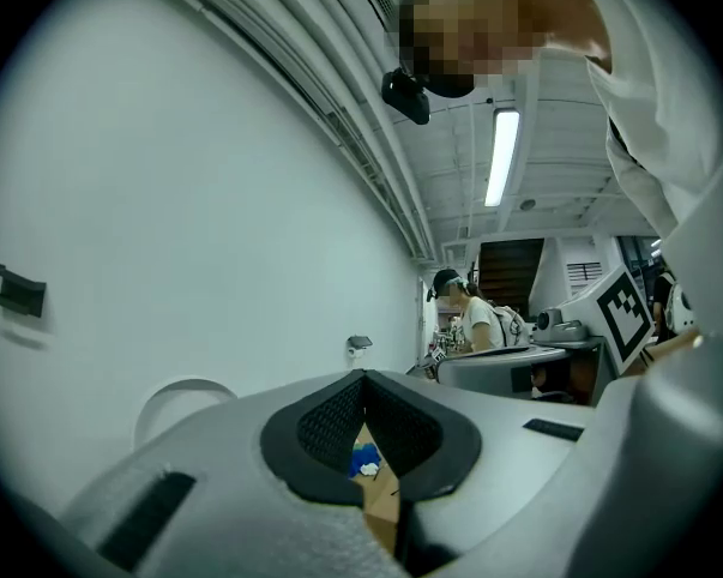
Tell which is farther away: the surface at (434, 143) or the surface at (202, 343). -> surface at (434, 143)
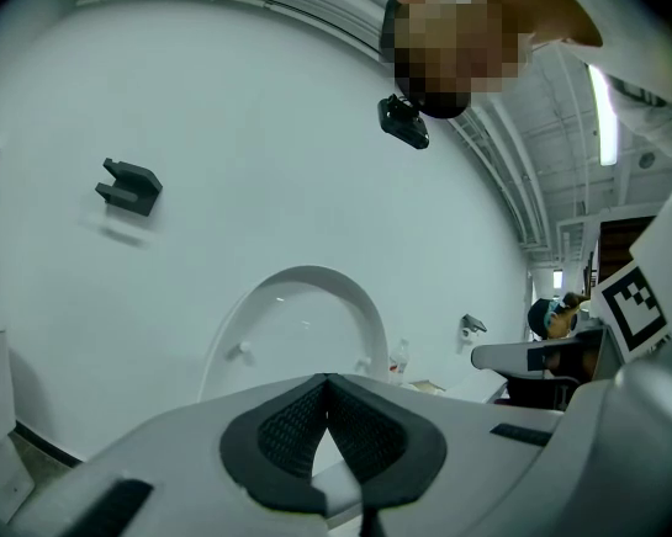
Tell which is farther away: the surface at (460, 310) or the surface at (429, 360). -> surface at (460, 310)
